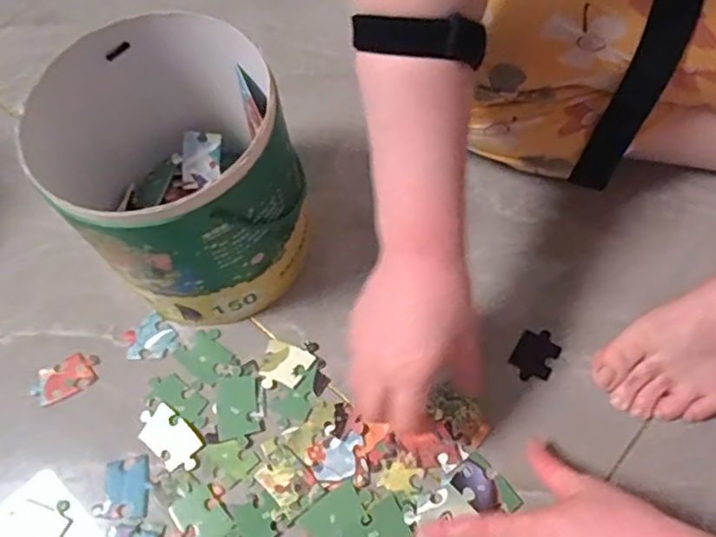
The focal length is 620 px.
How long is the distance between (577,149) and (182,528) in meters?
0.435

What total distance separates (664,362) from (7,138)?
2.220ft

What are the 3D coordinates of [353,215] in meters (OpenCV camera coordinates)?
(-0.005, -0.051, 0.591)

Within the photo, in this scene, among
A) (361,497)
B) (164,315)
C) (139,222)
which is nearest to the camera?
(139,222)

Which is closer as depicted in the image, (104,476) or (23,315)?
(104,476)

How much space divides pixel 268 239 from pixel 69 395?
0.227 m

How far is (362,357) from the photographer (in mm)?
411

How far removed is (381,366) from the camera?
1.305ft

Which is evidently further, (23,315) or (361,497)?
(23,315)

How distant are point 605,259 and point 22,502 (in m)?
0.525

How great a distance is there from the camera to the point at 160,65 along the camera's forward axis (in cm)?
50.2

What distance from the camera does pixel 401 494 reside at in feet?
1.543

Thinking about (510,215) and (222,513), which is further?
(510,215)

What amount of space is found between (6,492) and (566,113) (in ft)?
1.770

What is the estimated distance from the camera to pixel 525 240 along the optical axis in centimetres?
56.1

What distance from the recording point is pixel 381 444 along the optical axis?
48.7 centimetres

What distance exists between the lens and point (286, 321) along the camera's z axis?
1.764 feet

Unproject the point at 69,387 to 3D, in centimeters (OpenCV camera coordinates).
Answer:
(-24.7, 10.2, 52.7)

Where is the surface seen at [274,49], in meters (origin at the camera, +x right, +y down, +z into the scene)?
(-0.093, -0.243, 0.685)

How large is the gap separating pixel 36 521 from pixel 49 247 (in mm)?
248

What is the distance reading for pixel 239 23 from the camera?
71.7 centimetres

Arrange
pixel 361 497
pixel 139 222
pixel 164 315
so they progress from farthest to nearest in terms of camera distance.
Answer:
pixel 164 315, pixel 361 497, pixel 139 222

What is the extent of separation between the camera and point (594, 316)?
1.717ft
